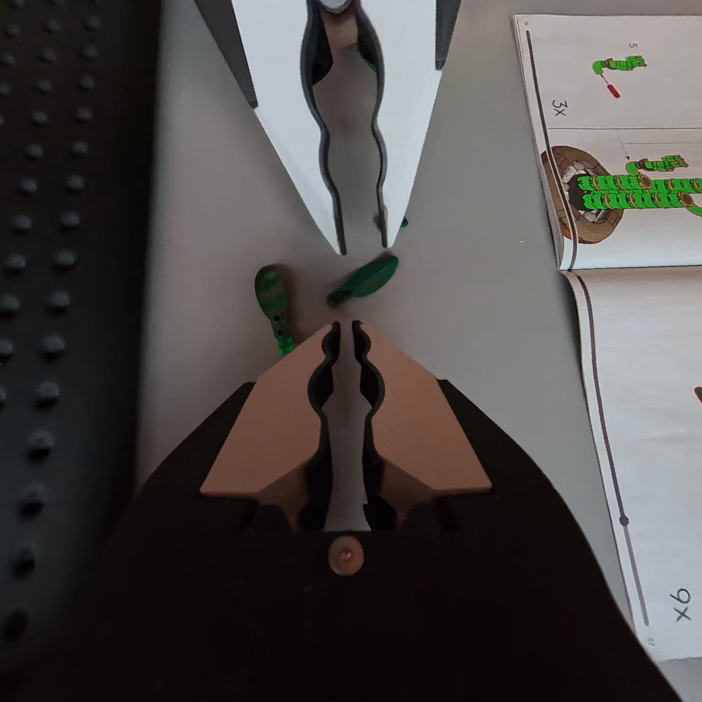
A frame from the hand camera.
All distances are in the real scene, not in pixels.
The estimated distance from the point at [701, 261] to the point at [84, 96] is 14.5 inches.
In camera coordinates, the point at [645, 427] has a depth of 6.2 inches.
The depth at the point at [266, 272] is 6.4 inches.
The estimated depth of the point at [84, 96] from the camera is 6.4 inches.
